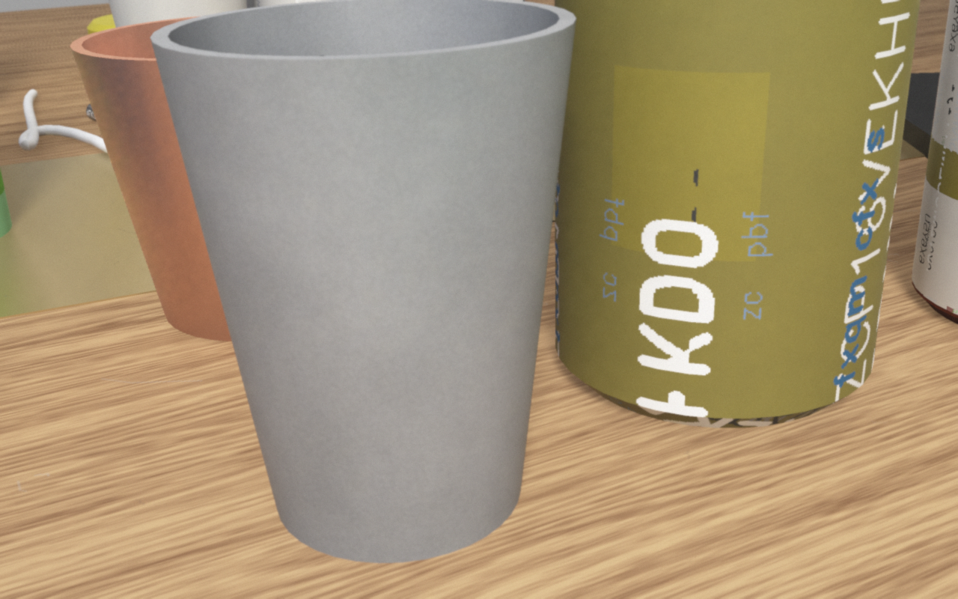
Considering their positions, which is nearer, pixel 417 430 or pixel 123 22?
pixel 417 430

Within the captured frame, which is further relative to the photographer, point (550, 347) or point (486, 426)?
point (550, 347)

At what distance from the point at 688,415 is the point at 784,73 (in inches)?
3.22

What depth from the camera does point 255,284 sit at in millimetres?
184

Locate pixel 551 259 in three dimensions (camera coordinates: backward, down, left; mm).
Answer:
(-362, -14, -25)

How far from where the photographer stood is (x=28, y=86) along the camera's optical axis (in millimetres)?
692

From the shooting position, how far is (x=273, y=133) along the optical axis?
166mm

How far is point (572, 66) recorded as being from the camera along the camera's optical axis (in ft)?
0.78

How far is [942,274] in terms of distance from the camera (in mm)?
300

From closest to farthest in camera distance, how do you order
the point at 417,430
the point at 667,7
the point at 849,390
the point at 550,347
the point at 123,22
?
the point at 417,430, the point at 667,7, the point at 849,390, the point at 550,347, the point at 123,22

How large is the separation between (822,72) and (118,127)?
7.08 inches

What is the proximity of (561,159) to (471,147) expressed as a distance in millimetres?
86

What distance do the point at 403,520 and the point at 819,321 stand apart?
0.11 m

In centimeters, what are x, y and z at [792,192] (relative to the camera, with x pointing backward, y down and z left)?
(-22.3, -2.3, -6.7)

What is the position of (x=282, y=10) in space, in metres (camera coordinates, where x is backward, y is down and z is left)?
(-0.220, -0.061, 0.042)

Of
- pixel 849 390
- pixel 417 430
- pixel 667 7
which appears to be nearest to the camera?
pixel 417 430

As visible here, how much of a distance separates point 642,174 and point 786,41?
0.04 meters

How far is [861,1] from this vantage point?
8.33 inches

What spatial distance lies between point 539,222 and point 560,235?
0.07 metres

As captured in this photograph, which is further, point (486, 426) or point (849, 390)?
point (849, 390)

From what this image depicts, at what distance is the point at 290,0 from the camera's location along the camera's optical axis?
51.8 cm

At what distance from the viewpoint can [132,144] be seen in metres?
0.28

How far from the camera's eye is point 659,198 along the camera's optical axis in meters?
0.23
